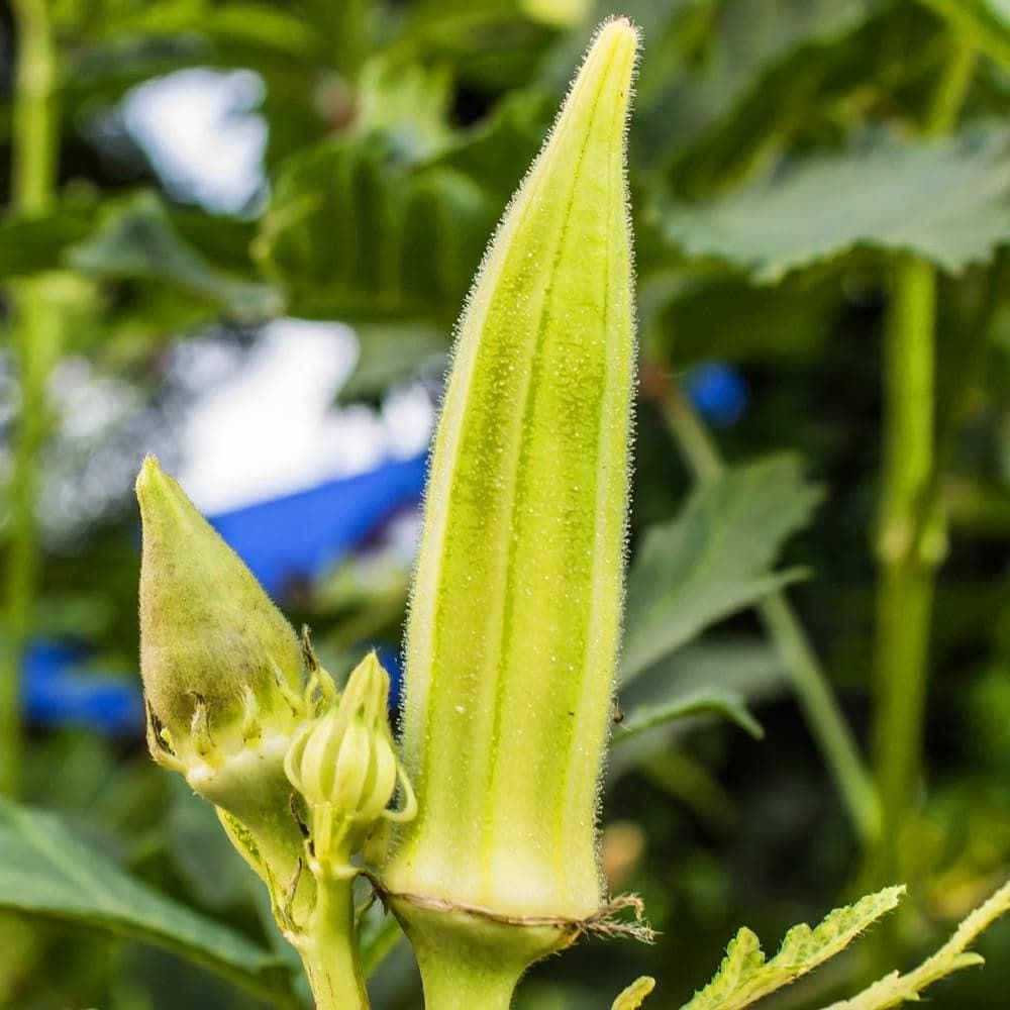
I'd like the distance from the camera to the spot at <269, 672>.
22.1 cm.
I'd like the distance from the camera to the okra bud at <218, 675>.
22.0 cm.
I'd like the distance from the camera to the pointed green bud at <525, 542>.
22.6 cm.
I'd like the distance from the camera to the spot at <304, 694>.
22.3 cm.
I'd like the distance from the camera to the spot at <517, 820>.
22.2 cm.
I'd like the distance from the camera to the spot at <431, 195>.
33.1 cm.
